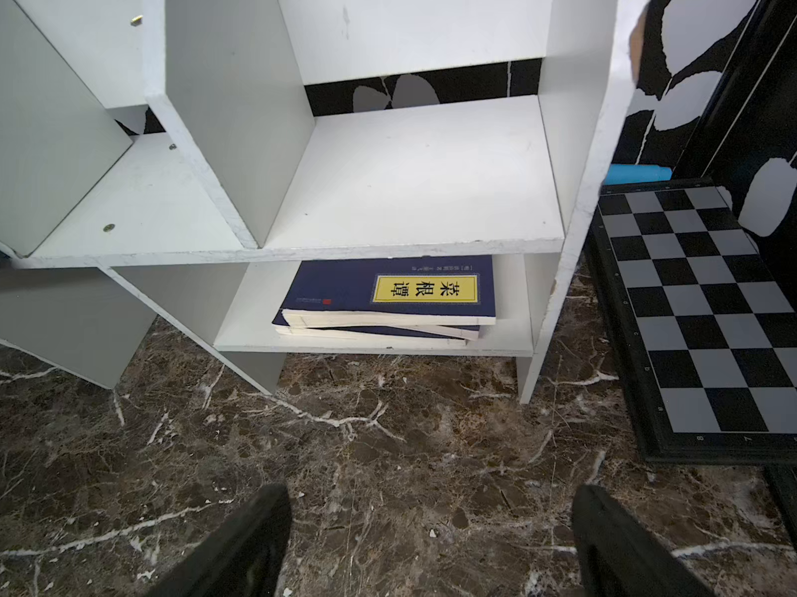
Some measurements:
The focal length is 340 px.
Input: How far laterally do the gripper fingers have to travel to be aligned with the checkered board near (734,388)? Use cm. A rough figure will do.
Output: 30 right
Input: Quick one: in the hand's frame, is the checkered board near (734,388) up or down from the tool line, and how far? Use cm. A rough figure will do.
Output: 12 down
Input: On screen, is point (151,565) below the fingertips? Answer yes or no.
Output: yes
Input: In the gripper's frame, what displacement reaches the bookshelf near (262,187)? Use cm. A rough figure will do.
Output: 11 left, 6 up, 16 forward
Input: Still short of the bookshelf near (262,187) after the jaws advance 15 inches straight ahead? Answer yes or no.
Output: no
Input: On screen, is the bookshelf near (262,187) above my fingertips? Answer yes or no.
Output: yes
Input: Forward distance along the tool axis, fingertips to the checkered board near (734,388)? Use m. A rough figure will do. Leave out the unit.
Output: 0.20
